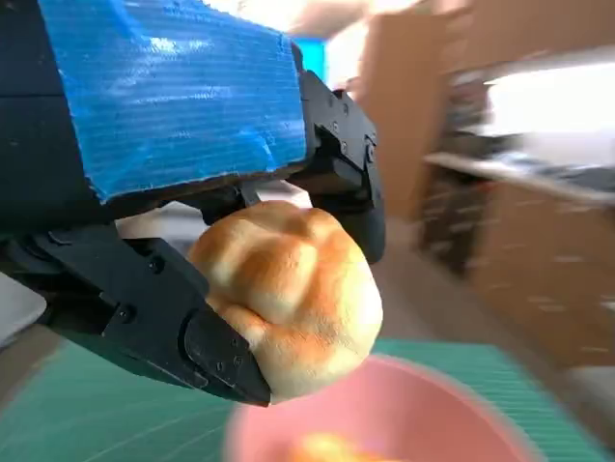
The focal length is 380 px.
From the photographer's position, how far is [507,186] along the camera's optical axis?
2.18 m

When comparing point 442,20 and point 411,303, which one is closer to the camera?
point 411,303

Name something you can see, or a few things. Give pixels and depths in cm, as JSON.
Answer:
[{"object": "bowl", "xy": [404, 410], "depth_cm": 32.0}, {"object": "roll", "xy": [289, 300], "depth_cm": 12.1}]

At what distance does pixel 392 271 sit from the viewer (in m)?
2.68

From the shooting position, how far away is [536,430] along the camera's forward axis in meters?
0.41

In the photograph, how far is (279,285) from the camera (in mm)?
120

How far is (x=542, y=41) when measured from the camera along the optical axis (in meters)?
2.35

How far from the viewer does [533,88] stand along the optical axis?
258.8 centimetres

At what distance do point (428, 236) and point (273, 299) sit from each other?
3.13m

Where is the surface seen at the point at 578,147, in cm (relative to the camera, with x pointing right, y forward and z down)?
(157.8, 219.1, -48.6)

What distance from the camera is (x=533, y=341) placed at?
1.85 metres

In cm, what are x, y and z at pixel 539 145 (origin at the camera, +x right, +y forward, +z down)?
(152.9, 248.7, -56.4)

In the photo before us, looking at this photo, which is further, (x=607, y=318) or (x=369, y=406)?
(x=607, y=318)

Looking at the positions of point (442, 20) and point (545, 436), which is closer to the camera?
point (545, 436)

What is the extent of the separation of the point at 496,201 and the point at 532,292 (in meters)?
0.60

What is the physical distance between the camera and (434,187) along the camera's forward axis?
309.5cm

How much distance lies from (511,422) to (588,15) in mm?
2506

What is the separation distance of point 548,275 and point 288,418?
1.92 meters
